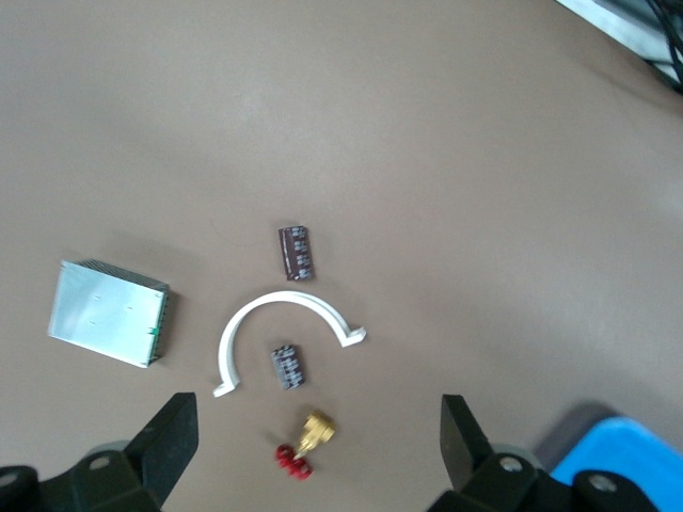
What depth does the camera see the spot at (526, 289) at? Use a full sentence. Looking through the camera, the spot at (526, 289) is about 0.480 meters away.
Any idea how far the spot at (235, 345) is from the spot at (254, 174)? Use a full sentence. A straight line from the spot at (235, 345) to the spot at (254, 174) would be 0.214 meters long.
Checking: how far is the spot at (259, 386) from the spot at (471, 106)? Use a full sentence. Taking depth into account, the spot at (259, 386) and the spot at (471, 106) are 0.421 meters apart.
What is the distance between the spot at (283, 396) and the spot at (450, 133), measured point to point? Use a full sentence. The segment joining the spot at (283, 396) and the spot at (450, 133) has a length of 0.377 meters.
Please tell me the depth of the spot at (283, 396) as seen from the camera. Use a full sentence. The distance from the camera to the spot at (283, 396) is 0.523 meters.
